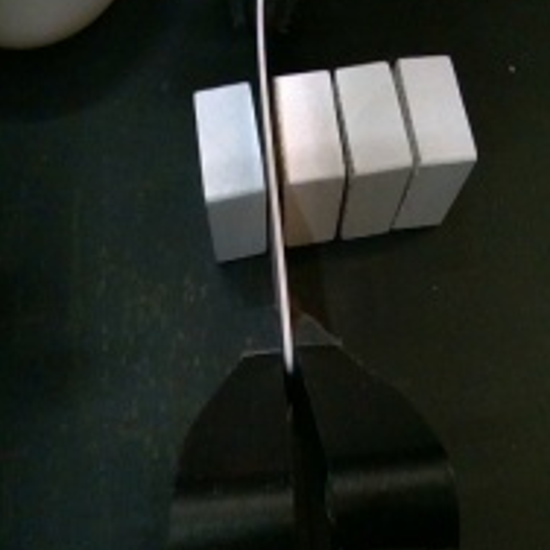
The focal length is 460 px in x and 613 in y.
The z-distance from the camera to the surface at (475, 329) is 158 millimetres.
Of the black table near (490, 349) and the surface at (200, 536), the lower depth value goes to the surface at (200, 536).
The image puts the surface at (513, 273) at a depth of 162 millimetres.
From the lens, the surface at (1, 74) is about 186 millimetres away.
The camera is separated from the surface at (171, 200) by 171 millimetres.
The surface at (498, 285) lies at roughly 161 millimetres from the camera.
